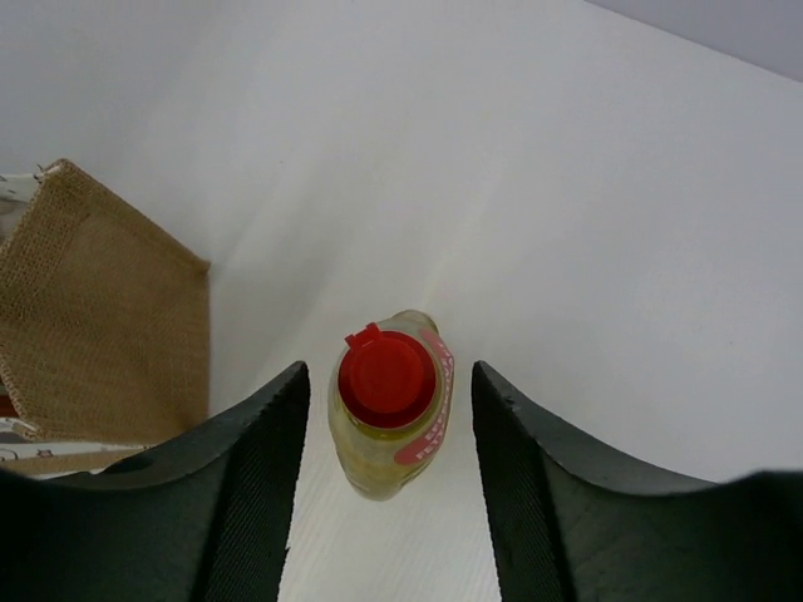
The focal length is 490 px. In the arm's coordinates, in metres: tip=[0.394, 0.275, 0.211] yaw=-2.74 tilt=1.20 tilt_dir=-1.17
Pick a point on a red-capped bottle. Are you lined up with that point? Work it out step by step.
Red-capped bottle: pixel (394, 370)
Spot straight below the gripper: (389, 371)
Gap right in the image ≈ 0.001 m
Gap up in the image ≈ -0.002 m
Image right, in the arm's axes = (cos(yaw), sin(yaw)) = (cos(-2.74), sin(-2.74)) = (-0.920, -0.391)
Image up, in the arm's axes = (-sin(yaw), cos(yaw)) = (0.391, -0.920)
Move = gap right × image right + gap up × image up = 0.001 × (-0.920, -0.391) + (-0.002) × (0.391, -0.920) = (-0.002, 0.001) m
New position = tip + move = (0.394, 0.275) + (-0.002, 0.001) = (0.392, 0.276) m
Length of the move = √((-0.002)² + 0.001²) = 0.002 m
Lined up (within 0.02 m)? 0.002 < 0.02, so yes
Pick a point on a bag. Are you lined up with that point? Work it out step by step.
Bag: pixel (104, 297)
Spot straight below the gripper: (389, 371)
Gap right in the image ≈ -0.152 m
Gap up in the image ≈ 0.057 m
Image right, in the arm's axes = (cos(yaw), sin(yaw)) = (cos(-2.74), sin(-2.74)) = (-0.920, -0.391)
Image up, in the arm's axes = (-sin(yaw), cos(yaw)) = (0.391, -0.920)
Move = gap right × image right + gap up × image up = -0.152 × (-0.920, -0.391) + 0.057 × (0.391, -0.920) = (0.162, 0.007) m
New position = tip + move = (0.394, 0.275) + (0.162, 0.007) = (0.556, 0.282) m
Length of the move = √(0.162² + 0.007²) = 0.162 m
Lined up (within 0.02 m)? 0.162 ≥ 0.02, so no
